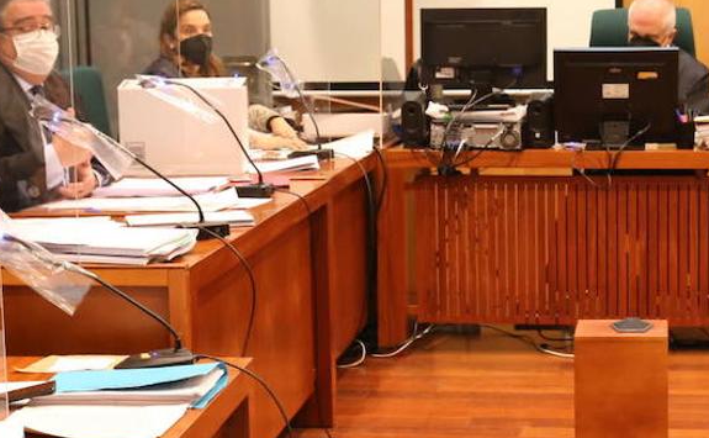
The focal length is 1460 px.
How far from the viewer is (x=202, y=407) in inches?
87.6

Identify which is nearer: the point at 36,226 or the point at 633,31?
the point at 36,226

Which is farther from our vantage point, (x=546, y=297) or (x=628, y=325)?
(x=546, y=297)

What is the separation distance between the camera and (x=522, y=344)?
494 centimetres

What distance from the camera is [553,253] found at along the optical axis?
15.5ft

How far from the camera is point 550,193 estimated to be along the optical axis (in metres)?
4.70

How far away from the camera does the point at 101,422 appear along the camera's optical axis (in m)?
2.13

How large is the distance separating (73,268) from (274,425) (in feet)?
3.40

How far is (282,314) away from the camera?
3687 millimetres

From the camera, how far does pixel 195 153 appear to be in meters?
3.97

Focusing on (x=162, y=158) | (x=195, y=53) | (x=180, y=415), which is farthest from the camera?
(x=195, y=53)

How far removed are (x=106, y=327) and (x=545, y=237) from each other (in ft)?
7.17

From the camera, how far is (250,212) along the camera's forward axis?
3438 millimetres

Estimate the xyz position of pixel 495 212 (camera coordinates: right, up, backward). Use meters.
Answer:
(0.46, 0.02, -4.77)

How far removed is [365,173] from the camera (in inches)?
185

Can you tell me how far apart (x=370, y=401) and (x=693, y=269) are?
1.16 metres

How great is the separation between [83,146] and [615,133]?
176 cm

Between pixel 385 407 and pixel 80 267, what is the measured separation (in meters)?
1.57

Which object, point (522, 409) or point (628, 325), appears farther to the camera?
point (522, 409)

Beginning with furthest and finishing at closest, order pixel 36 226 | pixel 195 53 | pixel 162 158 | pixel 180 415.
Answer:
pixel 195 53, pixel 162 158, pixel 36 226, pixel 180 415

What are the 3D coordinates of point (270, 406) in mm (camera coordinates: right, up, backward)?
(-203, -459, -3621)

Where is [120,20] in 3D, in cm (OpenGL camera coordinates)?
(-75, 64, -480)

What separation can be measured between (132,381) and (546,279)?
2.66 m
